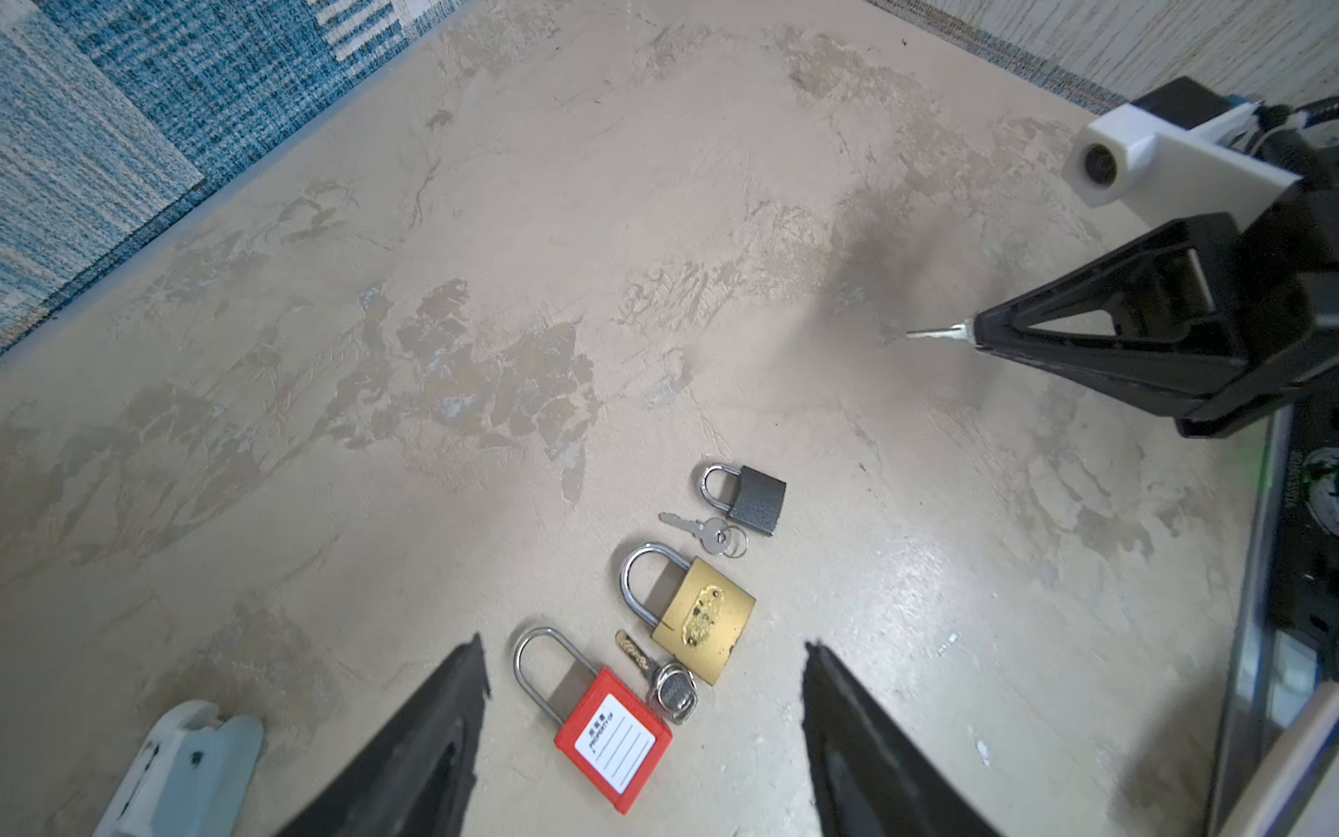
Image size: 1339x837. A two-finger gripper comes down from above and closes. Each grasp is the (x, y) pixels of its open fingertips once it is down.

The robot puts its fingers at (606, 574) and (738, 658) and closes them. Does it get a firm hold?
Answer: Yes

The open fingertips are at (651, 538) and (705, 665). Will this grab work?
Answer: No

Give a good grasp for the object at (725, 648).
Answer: [[643, 661], [709, 543]]

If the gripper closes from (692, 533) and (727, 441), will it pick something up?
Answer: No

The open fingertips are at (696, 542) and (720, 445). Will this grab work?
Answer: No

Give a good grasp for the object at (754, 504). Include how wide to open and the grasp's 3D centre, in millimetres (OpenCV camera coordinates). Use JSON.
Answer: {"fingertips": [[722, 548], [750, 453]], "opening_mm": 58, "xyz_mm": [57, 54, 286]}

